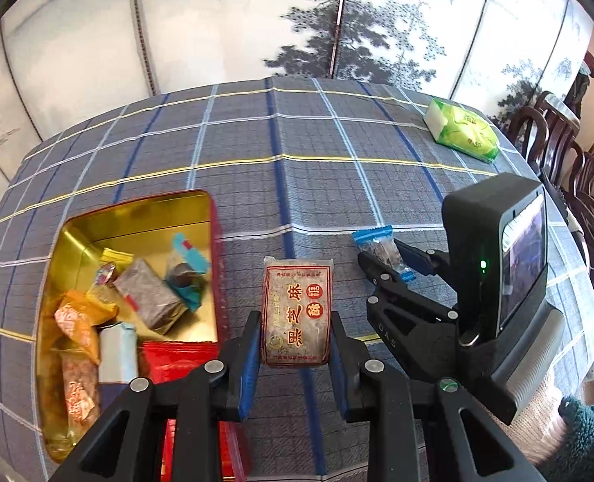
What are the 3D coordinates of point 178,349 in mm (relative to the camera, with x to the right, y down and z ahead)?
(-86, 77, 154)

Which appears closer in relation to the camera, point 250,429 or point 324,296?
point 324,296

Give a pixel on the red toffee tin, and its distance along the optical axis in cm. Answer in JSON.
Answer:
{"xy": [133, 214], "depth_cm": 20.4}

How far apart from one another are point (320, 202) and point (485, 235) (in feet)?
0.658

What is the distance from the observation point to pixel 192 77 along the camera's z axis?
534mm

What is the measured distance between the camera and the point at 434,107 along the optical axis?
14.15 inches

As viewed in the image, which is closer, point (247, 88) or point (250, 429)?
point (250, 429)

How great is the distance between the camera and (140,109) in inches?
15.18

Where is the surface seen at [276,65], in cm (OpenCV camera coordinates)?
(-5.3, -46.1, 54.3)

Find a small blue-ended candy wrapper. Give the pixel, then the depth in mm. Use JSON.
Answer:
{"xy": [372, 239], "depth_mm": 226}

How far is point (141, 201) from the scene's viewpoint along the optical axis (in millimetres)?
194

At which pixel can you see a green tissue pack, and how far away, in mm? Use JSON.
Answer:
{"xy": [462, 130], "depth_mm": 326}

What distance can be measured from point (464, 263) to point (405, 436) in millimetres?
73

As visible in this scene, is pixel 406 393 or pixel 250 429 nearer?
pixel 406 393

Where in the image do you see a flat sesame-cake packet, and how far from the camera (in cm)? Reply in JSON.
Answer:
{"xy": [297, 304], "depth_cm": 10.7}

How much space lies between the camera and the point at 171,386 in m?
0.066

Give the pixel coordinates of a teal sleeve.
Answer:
(583,439)

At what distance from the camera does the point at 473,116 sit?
0.338 metres

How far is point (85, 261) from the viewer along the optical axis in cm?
20.6

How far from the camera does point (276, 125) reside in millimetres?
339

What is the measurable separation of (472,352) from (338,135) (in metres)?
0.326

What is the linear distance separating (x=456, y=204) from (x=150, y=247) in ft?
0.825
